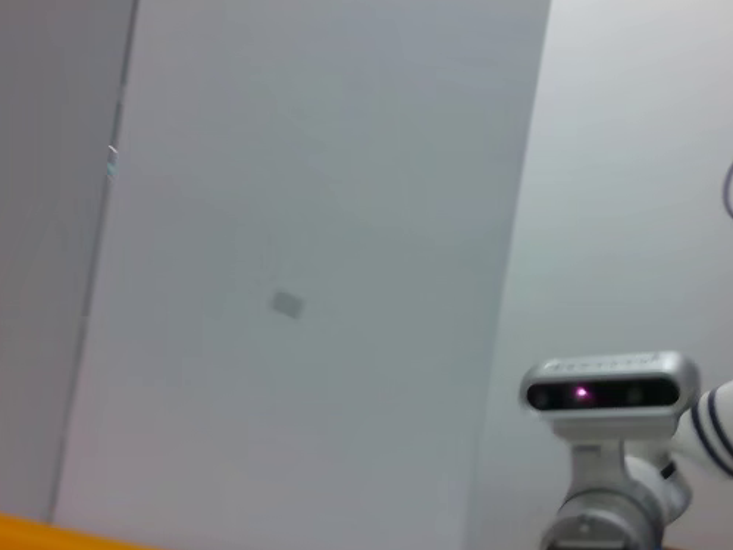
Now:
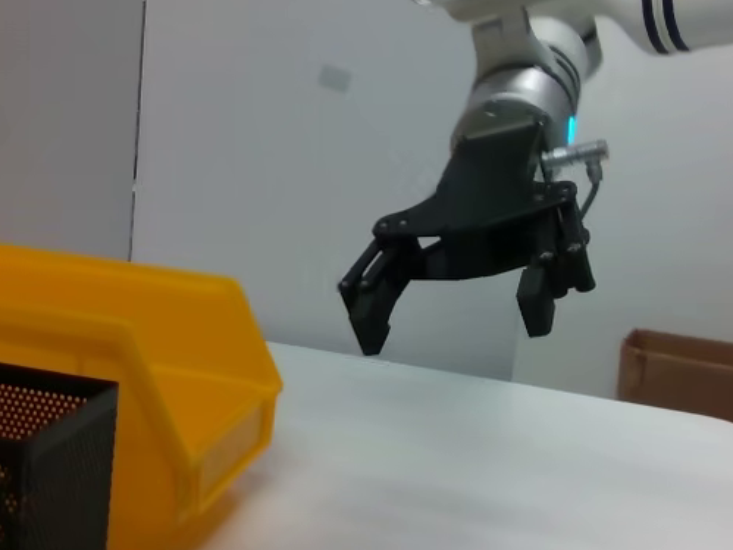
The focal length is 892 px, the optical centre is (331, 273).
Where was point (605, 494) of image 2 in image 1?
out of view
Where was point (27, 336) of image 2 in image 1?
out of view
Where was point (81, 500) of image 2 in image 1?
out of view
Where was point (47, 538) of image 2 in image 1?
out of view
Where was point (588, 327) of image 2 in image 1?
[489, 499]
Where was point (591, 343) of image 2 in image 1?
[491, 516]
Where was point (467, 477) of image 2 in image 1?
out of view
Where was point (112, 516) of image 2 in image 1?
out of view
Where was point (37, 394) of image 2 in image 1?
out of view
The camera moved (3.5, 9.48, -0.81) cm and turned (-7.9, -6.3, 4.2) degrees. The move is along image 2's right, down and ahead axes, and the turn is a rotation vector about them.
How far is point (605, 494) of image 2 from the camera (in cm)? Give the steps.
Same point in image 1: out of view, so can't triangulate
Depth by eye: about 57.4 cm
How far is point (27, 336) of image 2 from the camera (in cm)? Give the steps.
Same point in image 1: out of view, so can't triangulate
Depth by eye: about 41.6 cm
